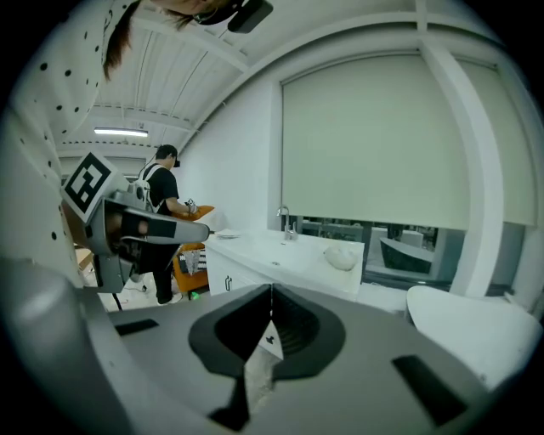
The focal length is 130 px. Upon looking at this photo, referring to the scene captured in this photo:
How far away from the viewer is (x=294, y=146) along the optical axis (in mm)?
1143

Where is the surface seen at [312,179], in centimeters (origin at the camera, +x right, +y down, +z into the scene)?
(33.3, -33.4, 106.9)

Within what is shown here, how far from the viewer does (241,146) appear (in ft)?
4.398

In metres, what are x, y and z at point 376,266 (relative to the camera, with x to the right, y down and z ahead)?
(0.976, 0.463, 1.000)

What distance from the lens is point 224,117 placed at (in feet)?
5.176

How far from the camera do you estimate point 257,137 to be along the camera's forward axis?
1186 millimetres

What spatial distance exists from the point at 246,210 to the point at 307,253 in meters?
0.821

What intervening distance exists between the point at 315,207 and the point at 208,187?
1628mm

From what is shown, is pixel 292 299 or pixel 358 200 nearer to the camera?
pixel 292 299

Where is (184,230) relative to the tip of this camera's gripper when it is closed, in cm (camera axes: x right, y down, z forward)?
(-10.1, -3.8, 3.1)

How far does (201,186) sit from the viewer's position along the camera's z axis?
200.7cm

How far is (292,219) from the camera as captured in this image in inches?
51.80

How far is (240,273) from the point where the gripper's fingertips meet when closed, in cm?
65.8

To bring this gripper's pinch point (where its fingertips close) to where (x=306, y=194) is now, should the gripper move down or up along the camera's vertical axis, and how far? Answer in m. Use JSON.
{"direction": "up", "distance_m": 0.266}

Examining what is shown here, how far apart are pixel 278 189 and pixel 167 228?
3.872ft

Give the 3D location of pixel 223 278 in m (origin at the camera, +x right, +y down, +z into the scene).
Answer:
(-0.343, 0.413, 0.804)

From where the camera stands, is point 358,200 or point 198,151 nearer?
point 358,200

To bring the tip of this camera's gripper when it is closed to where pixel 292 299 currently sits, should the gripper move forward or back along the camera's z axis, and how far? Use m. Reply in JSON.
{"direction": "back", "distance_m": 0.030}

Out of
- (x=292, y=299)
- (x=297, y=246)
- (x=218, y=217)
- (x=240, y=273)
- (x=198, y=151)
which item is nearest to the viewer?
(x=292, y=299)

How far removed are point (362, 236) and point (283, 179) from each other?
0.880m

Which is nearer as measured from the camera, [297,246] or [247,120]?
[297,246]

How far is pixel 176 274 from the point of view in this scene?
1039mm

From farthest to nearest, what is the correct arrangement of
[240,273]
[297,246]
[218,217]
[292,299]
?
[218,217]
[297,246]
[240,273]
[292,299]

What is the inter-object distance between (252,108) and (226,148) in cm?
59.9

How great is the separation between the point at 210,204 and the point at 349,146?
6.120 feet

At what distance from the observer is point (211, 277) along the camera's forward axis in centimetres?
93.3

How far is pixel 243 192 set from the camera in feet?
4.409
